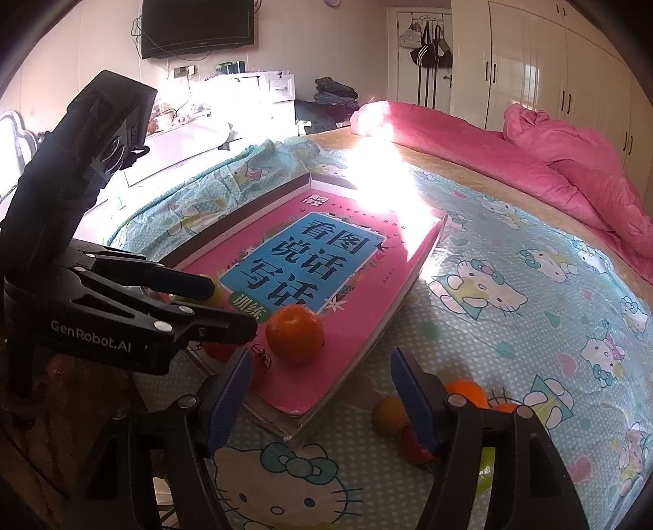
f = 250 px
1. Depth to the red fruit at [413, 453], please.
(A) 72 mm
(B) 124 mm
B
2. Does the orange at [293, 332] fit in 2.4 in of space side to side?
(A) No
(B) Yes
B
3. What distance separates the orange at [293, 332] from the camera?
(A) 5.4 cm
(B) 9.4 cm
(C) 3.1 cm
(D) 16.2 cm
D
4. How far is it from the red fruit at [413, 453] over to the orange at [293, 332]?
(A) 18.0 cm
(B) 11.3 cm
B
